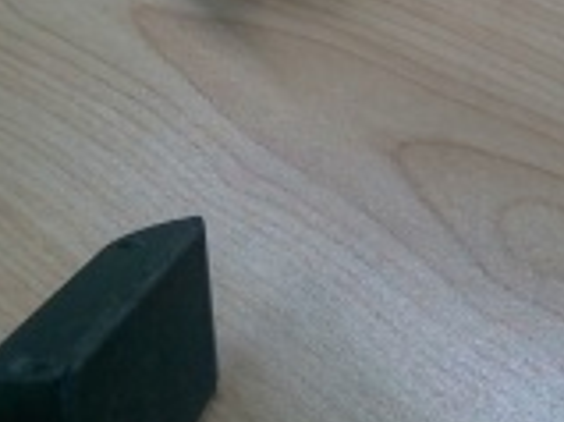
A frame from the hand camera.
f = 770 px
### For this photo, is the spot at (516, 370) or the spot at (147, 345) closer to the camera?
the spot at (147, 345)

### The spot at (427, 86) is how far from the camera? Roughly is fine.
about 128 mm

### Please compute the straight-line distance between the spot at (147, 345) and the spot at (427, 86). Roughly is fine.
about 72 mm

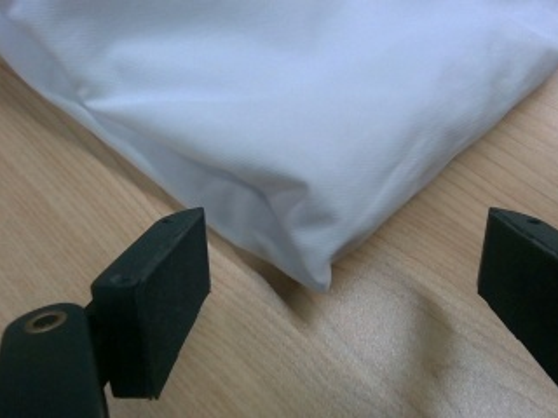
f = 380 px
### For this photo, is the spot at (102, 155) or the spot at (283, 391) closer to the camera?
the spot at (283, 391)

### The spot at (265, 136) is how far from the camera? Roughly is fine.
about 97 mm

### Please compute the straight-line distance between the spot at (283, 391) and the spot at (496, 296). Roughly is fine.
about 60 mm

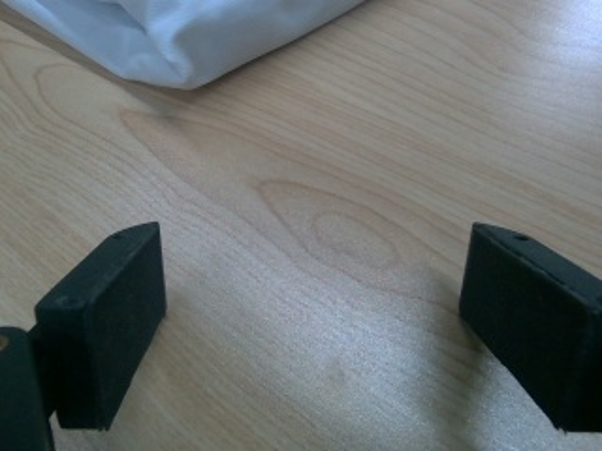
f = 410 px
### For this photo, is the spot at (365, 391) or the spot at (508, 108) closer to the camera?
the spot at (365, 391)

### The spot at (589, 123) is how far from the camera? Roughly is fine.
about 143 mm

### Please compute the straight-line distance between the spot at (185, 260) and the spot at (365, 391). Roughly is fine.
about 56 mm

